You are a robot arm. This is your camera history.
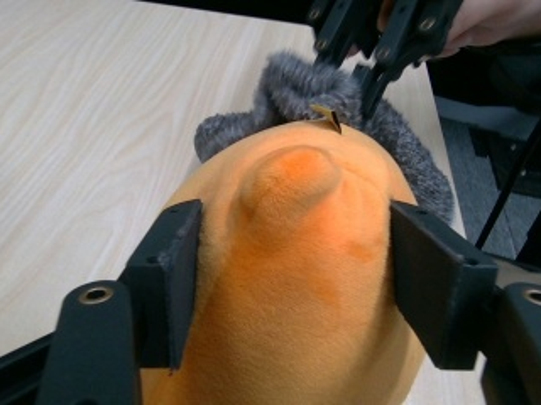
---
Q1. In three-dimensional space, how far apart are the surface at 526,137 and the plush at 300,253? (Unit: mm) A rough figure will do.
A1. 1626 mm

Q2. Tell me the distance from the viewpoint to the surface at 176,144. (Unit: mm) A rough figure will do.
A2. 288 mm

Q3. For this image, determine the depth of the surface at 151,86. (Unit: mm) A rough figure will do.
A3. 336 mm

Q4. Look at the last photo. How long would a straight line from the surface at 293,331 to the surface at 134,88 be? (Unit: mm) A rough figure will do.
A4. 314 mm

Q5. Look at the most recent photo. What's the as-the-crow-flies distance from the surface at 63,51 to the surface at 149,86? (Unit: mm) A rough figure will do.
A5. 112 mm

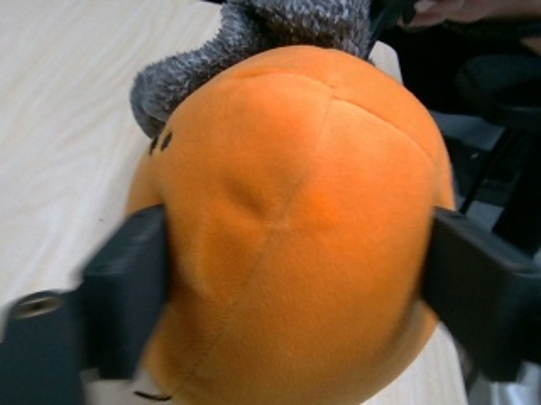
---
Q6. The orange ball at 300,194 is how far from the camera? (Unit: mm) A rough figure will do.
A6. 76 mm

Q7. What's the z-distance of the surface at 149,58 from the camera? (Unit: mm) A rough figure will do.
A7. 329 mm

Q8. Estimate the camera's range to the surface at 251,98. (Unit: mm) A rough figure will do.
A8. 81 mm

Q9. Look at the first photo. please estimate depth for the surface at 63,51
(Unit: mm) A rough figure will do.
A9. 364 mm

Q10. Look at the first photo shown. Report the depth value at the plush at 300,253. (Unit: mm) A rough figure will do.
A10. 82 mm

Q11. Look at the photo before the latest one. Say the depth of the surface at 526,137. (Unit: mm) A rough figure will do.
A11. 1381 mm

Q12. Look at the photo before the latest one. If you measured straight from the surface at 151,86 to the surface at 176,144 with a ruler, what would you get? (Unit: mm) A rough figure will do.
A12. 86 mm

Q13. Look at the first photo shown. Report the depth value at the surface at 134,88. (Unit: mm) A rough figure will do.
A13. 333 mm

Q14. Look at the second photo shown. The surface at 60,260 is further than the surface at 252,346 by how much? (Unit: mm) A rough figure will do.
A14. 113 mm

